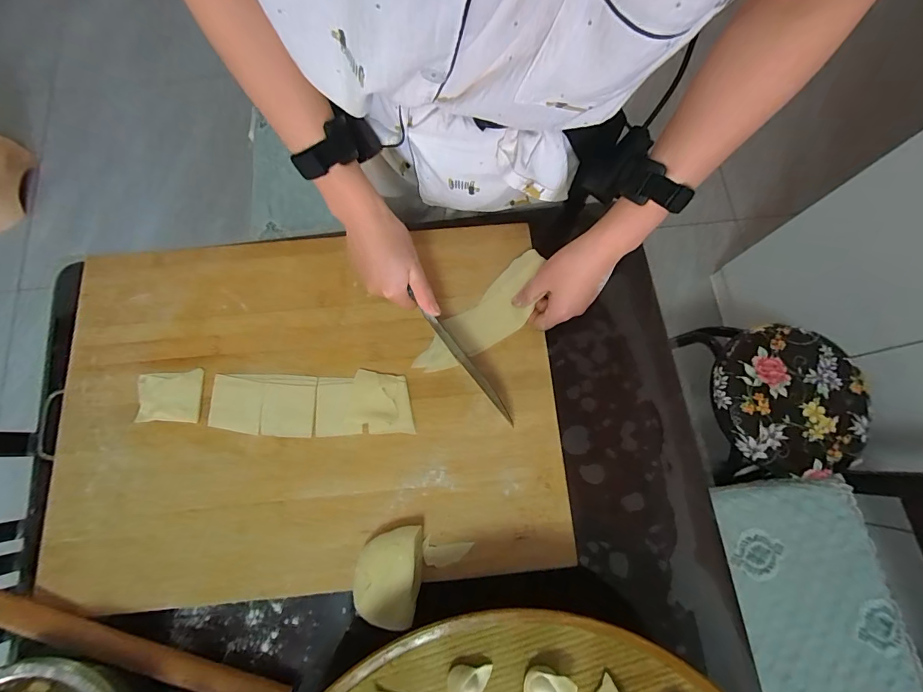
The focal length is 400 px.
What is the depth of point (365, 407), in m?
0.458
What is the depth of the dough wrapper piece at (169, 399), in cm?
46.8
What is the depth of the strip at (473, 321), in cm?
48.4
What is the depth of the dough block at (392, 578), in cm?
40.5
